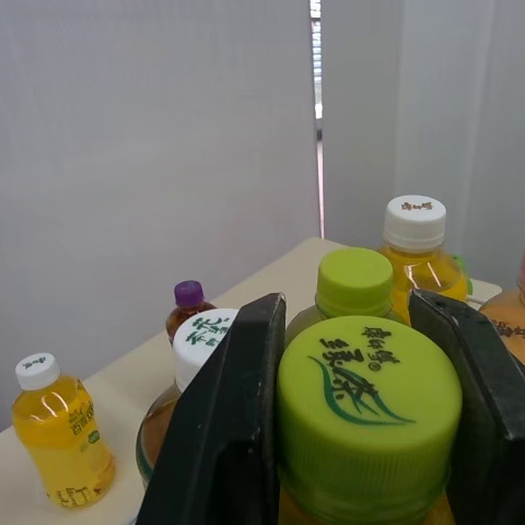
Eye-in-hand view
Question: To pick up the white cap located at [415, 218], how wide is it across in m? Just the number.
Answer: 0.028

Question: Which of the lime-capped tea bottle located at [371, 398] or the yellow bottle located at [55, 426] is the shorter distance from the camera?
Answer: lime-capped tea bottle

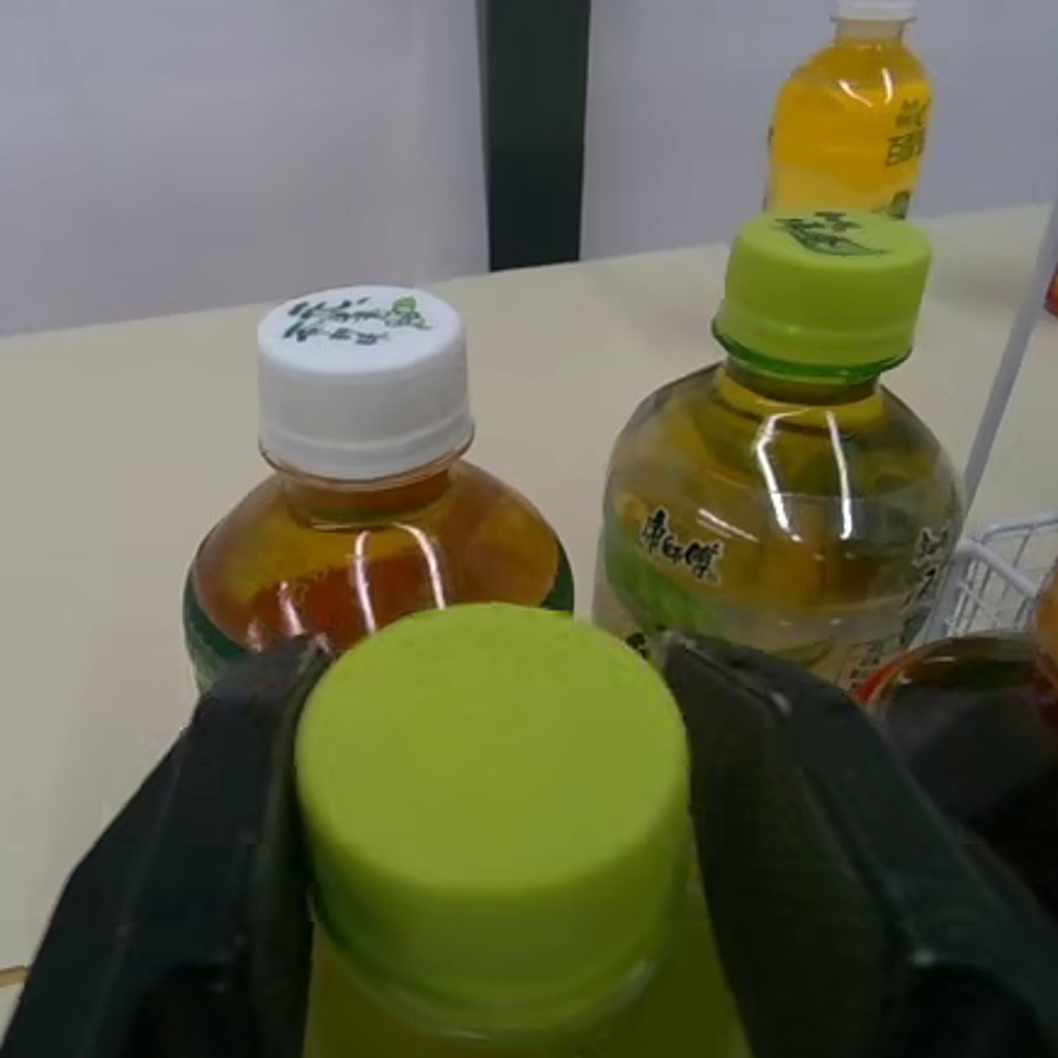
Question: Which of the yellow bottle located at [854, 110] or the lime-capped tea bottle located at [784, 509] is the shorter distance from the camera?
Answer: lime-capped tea bottle

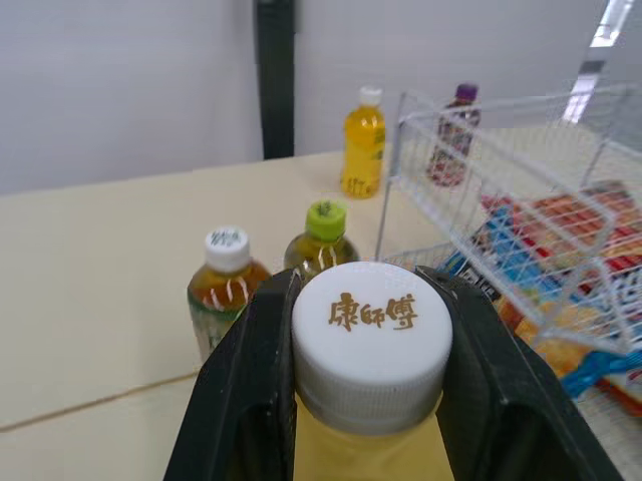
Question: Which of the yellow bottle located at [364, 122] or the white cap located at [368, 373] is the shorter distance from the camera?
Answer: white cap

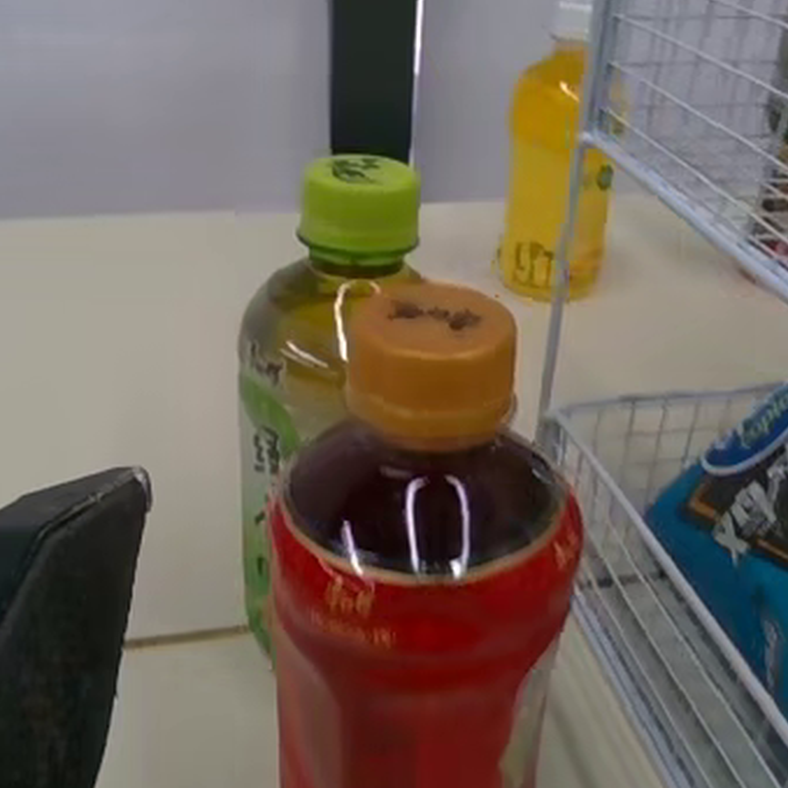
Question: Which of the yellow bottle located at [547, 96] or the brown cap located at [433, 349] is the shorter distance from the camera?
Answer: brown cap

